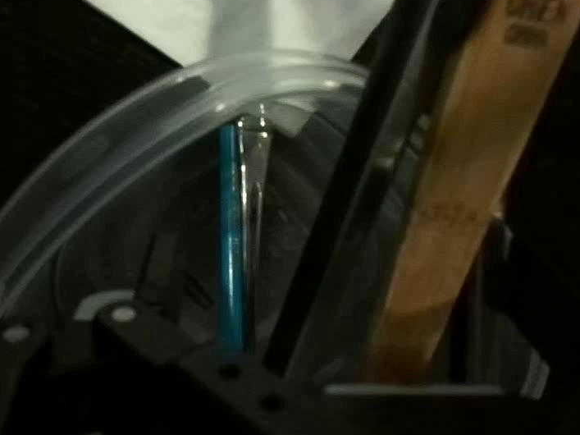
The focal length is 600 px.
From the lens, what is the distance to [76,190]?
21.3cm

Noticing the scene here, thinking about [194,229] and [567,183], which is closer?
[194,229]

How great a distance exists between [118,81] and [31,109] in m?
0.03

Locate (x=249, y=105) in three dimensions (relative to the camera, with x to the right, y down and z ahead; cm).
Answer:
(-1.5, -4.3, 22.6)

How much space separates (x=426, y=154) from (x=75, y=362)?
0.268 ft

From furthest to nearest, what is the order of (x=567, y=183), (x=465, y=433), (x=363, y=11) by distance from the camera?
(x=567, y=183) → (x=363, y=11) → (x=465, y=433)

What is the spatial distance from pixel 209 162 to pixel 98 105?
4.8cm

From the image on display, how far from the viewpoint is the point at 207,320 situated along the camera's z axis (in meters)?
0.26

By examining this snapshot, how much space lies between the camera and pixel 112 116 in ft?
0.72

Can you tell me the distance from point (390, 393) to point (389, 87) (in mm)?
61

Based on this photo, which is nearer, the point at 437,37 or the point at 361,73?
the point at 437,37

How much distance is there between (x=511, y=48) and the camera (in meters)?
0.12

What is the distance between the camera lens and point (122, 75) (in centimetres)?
21.9

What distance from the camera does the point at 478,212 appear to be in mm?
137

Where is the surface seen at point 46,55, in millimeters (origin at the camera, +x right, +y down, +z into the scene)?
(-89, -59, 210)

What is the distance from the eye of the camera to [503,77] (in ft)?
0.40

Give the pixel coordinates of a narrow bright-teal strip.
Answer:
[231,240]

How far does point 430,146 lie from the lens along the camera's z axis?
130mm
